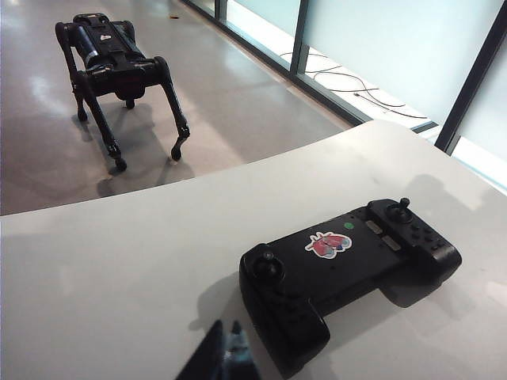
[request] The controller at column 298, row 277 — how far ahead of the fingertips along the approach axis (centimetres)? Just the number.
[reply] 19.0
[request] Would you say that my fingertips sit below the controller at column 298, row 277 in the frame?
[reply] yes
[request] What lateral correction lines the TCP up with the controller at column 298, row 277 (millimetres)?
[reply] 43 right
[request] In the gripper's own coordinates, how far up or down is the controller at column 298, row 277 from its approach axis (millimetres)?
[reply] 154 down
